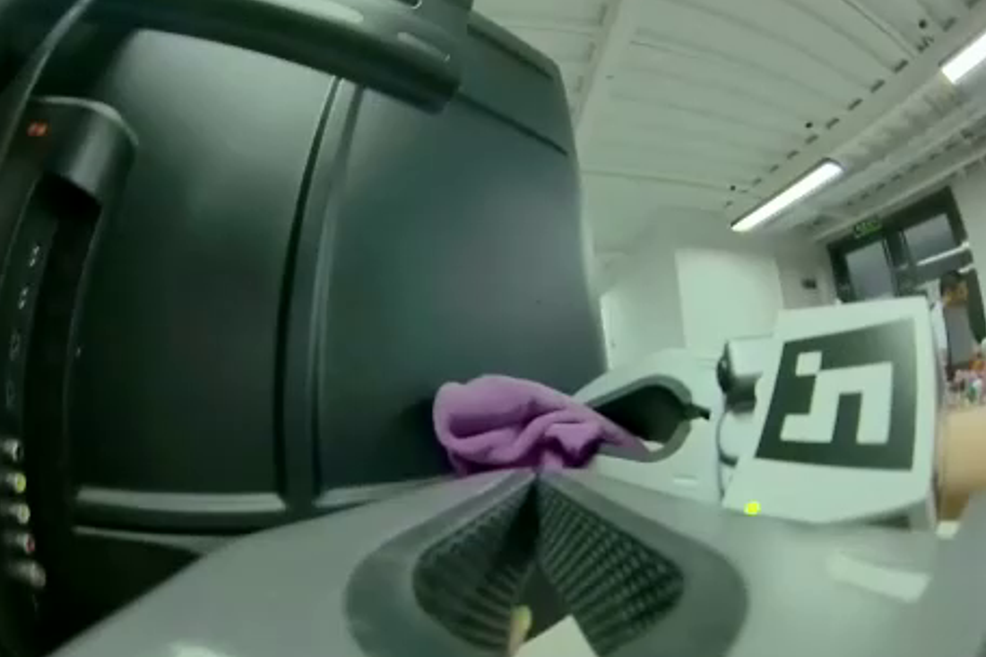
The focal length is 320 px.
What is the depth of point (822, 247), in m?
3.335
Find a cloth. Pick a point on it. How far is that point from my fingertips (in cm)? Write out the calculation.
Where the fingertips would meet: pixel (546, 457), depth ≈ 11.0 cm
Cloth: pixel (507, 422), depth ≈ 18.5 cm
Forward = object depth − fingertip depth = 18.5 − 11.0 = 7.5 cm
Right of the fingertips ≈ -1.8 cm
Down from the fingertips ≈ 1.4 cm
Total distance = √(forward² + right² + down²) = √(7.5² + (-1.8)² + 1.4²) = 7.8 cm
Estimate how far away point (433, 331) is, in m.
0.207
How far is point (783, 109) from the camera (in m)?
1.719
